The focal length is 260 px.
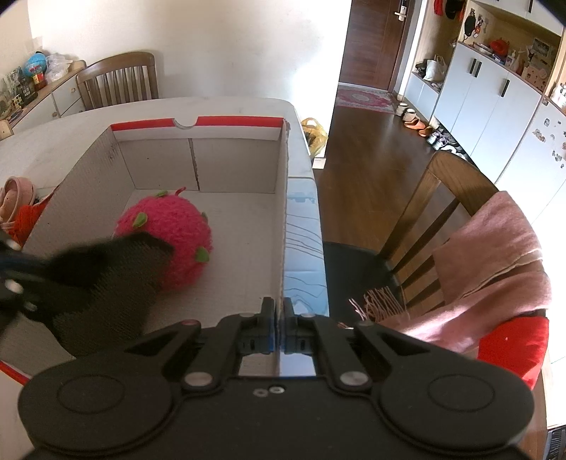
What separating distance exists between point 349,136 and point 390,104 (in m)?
1.010

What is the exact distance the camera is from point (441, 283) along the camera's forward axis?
0.450 metres

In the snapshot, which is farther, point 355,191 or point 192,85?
point 355,191

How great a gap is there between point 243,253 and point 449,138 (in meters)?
2.314

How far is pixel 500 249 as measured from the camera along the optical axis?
325 millimetres

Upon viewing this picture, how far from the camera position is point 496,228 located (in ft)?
1.109

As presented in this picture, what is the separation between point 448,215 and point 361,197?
3.167ft

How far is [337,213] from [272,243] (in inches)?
44.09

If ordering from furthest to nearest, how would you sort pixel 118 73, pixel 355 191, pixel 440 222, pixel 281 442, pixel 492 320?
pixel 355 191 → pixel 118 73 → pixel 440 222 → pixel 492 320 → pixel 281 442

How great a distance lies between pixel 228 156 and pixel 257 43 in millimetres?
1009

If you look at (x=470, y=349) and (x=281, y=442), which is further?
(x=470, y=349)

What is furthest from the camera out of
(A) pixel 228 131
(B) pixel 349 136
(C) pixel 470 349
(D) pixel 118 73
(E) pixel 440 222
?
(B) pixel 349 136

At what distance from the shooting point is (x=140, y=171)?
0.298 m

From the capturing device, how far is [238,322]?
90mm

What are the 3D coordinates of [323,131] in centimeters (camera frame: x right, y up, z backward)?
(25.1, 60.6, -132.7)

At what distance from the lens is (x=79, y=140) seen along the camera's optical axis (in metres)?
0.424

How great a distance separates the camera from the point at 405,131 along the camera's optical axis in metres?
2.006

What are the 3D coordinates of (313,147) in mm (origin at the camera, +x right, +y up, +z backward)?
(209, 545, -1410)

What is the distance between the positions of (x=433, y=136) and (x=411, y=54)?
1044 mm

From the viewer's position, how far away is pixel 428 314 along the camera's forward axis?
1.437 ft

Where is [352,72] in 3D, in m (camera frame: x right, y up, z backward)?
(0.829, 1.877, -2.372)

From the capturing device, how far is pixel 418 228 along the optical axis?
131.7 centimetres

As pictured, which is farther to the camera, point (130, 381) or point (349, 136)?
point (349, 136)
